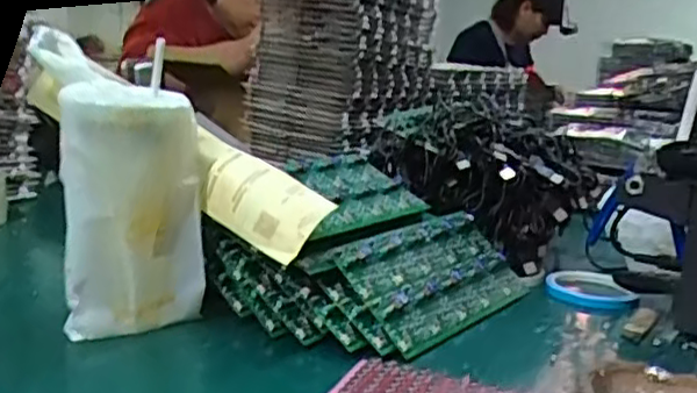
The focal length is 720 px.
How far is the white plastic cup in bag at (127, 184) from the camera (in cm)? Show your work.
Edges: (57, 30), (95, 340)
Actual span ≈ 24.4 cm
Span in pixels = √((95 - 57)² + (340 - 30)²) = 312 px
Depth = focal length × actual span / span in pixels = 720 × 24.4 / 312 = 56.3 cm
